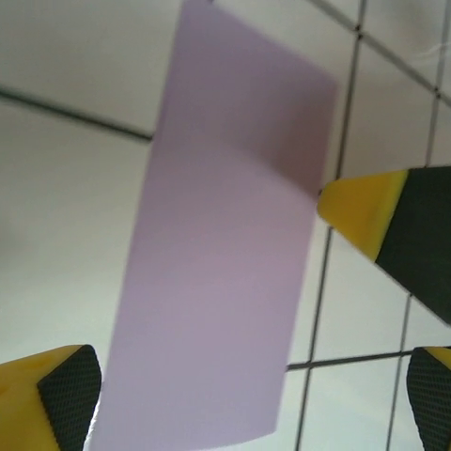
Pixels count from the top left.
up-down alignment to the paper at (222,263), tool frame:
down 2.0 centimeters
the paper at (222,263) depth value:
17.4 centimeters
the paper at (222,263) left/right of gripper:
left
